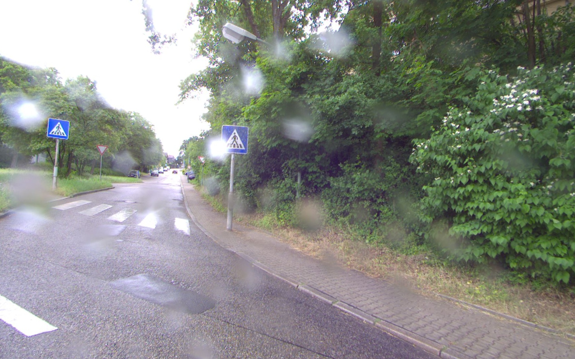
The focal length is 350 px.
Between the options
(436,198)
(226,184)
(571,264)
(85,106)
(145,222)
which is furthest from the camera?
(85,106)

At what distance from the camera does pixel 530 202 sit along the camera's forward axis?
538 centimetres

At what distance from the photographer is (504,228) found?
582 centimetres

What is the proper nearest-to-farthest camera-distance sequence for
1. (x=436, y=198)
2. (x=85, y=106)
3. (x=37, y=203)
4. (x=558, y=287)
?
(x=558, y=287)
(x=436, y=198)
(x=37, y=203)
(x=85, y=106)

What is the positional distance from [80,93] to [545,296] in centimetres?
2114

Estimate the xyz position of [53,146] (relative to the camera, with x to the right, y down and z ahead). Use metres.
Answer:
(-11.89, -1.60, 17.42)

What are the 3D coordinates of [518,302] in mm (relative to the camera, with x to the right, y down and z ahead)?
(3501, 1804, 5426)

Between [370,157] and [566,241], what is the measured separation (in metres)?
5.67

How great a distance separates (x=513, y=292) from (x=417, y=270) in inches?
64.2

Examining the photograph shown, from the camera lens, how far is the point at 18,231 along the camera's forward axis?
283 inches

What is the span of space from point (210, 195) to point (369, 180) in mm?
15628

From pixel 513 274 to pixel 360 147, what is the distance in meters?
5.97

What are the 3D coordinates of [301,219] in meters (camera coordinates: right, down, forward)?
(0.42, 1.19, 10.89)

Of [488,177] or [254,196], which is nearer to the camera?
[488,177]

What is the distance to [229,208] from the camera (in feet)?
49.7

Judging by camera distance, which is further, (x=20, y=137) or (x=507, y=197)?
(x=20, y=137)

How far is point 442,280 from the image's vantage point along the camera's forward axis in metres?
6.41

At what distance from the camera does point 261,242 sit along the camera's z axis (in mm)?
9292

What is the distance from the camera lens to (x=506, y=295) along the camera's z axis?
5.62 metres

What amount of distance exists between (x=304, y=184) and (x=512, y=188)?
6409 mm

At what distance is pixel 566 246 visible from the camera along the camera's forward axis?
17.9 feet

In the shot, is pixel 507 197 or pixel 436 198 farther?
pixel 436 198

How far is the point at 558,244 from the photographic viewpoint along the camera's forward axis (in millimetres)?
5330
